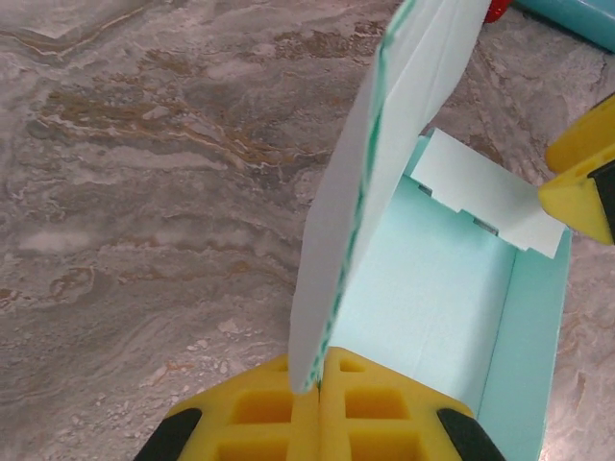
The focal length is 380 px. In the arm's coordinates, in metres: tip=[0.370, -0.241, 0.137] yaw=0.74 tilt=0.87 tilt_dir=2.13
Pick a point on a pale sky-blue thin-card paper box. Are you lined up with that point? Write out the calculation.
Pale sky-blue thin-card paper box: at (432, 288)
Spot straight below the gripper: (270, 382)
Gap right in the image: about 0.093 m
Gap up in the image: about 0.053 m
Image right, in the arm's axes = (cos(yaw), sin(yaw)) = (cos(0.74), sin(0.74)) = (0.738, 0.674)
Image up, in the arm's axes = (-sin(yaw), cos(yaw)) = (-0.674, 0.738)
Move = gap right * image right + gap up * image up = 0.093 * (0.738, 0.674) + 0.053 * (-0.674, 0.738) = (0.033, 0.102) m
New position = tip + move = (0.370, -0.241) + (0.033, 0.102) = (0.403, -0.139) m
Length of the move = sqrt(0.033^2 + 0.102^2) = 0.107 m
Lined up (within 0.02 m)? 0.107 >= 0.02, so no
